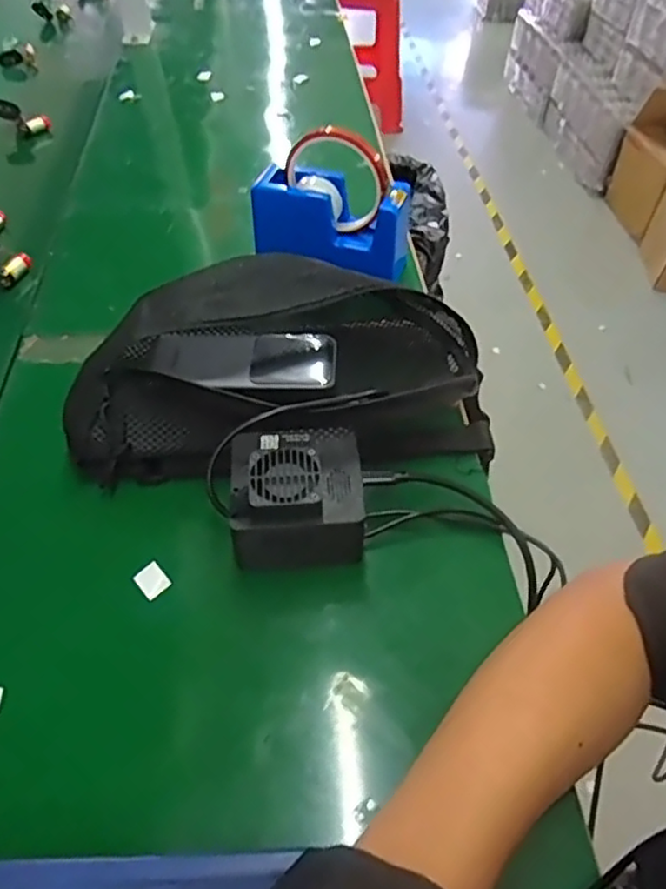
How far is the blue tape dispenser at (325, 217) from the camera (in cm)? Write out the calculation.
Edge pixels: (250, 195), (410, 195)
Real span ≈ 13.7 cm
Span in the image = 410 - 250 = 160 px
Focal length ≈ 650 px
Depth = focal length · real span / span in the image = 650 · 13.7 / 160 = 55.7 cm
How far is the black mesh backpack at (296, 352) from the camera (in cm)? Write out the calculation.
Edge pixels: (70, 389), (477, 346)
Real span ≈ 29.9 cm
Span in the image = √((477 - 70)² + (389 - 346)²) = 409 px
Depth = focal length · real span / span in the image = 650 · 29.9 / 409 = 47.5 cm
